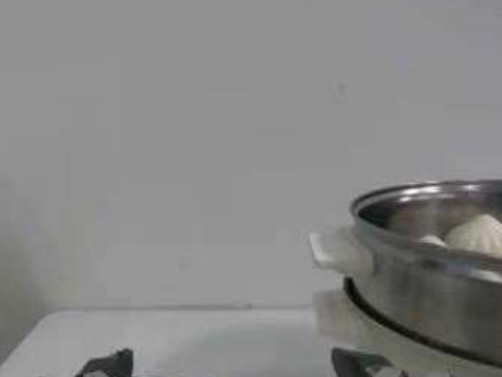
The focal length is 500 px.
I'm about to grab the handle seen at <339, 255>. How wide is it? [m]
About 0.043 m.
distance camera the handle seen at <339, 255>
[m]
About 0.392 m.
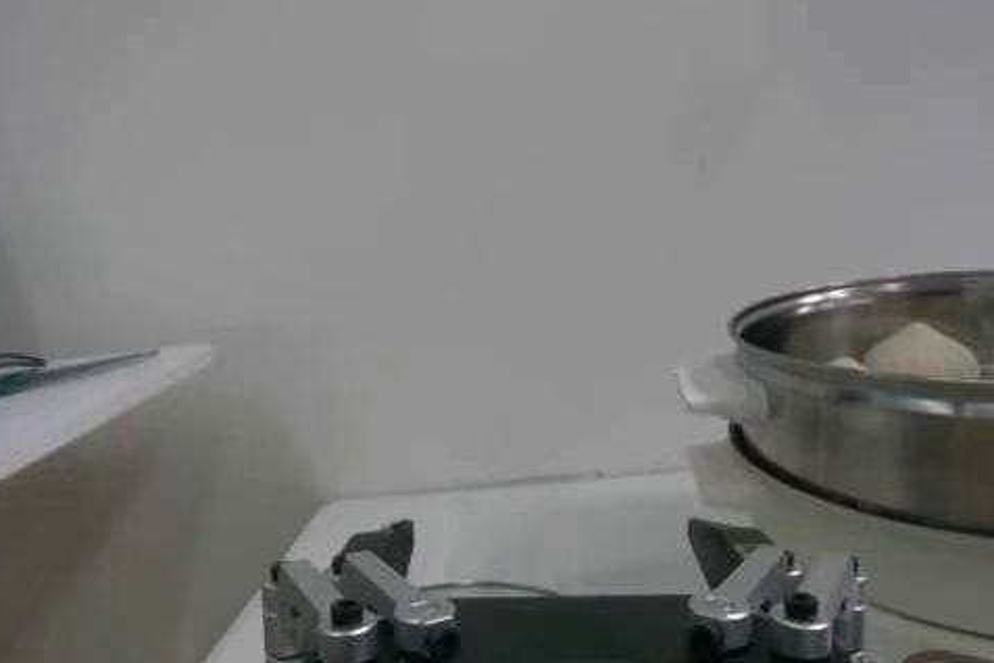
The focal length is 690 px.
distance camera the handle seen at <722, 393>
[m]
About 0.397 m.
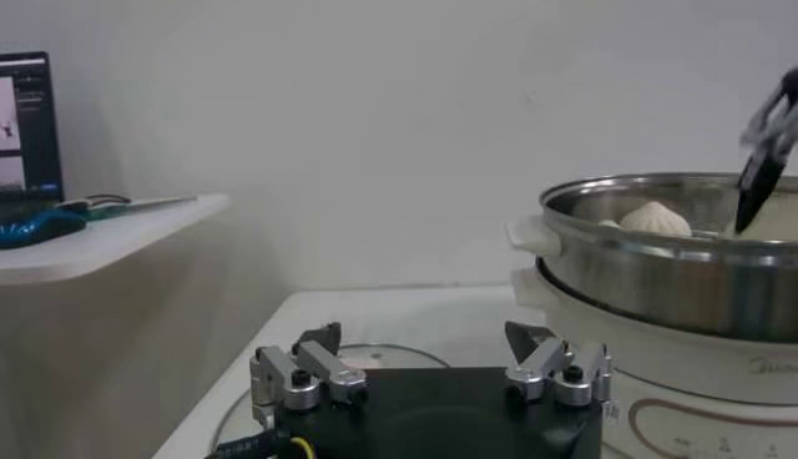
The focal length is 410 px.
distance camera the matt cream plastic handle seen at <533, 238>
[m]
About 0.393 m.
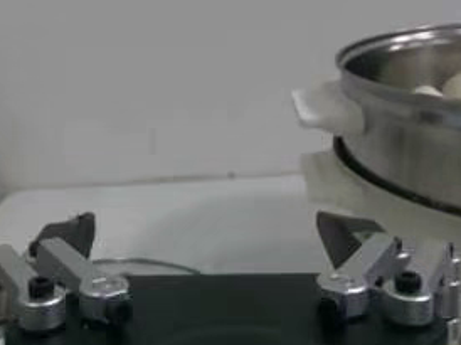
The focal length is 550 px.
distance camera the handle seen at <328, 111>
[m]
About 0.400 m.
